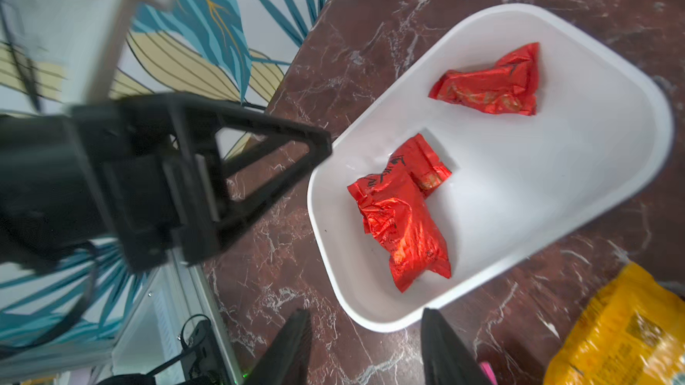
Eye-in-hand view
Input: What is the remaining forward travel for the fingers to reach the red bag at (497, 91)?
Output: Looks like 7 inches.
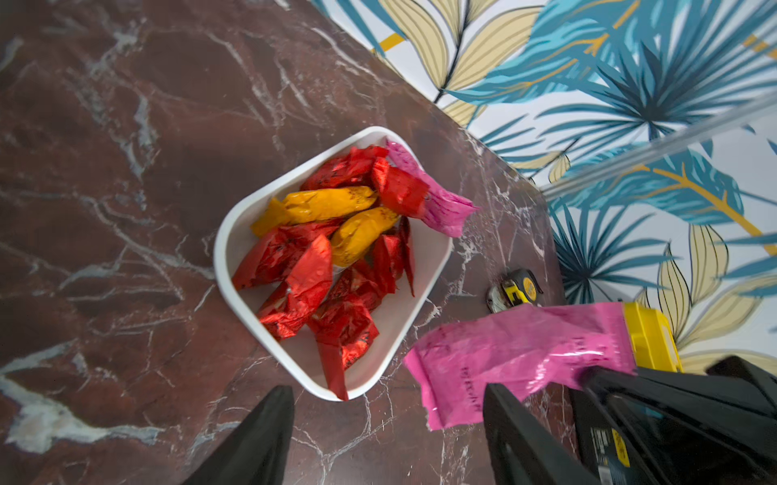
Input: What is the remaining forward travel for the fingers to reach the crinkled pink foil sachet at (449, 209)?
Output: Looks like 8 inches.
